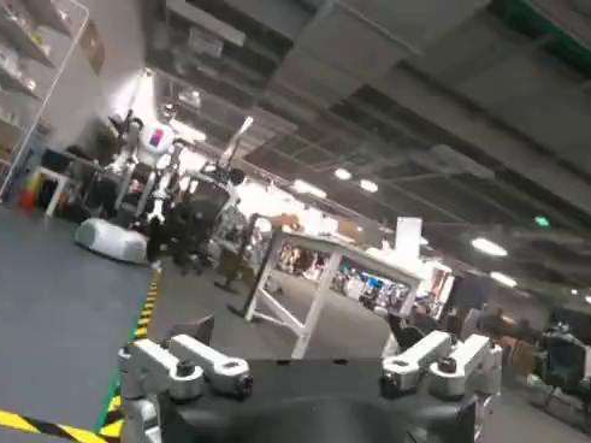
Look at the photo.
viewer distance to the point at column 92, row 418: 42.5 inches.
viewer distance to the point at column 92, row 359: 57.1 inches.
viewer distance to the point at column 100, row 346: 63.5 inches.
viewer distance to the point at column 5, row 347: 50.7 inches.
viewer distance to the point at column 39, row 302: 72.5 inches.
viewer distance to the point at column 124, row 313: 86.9 inches.
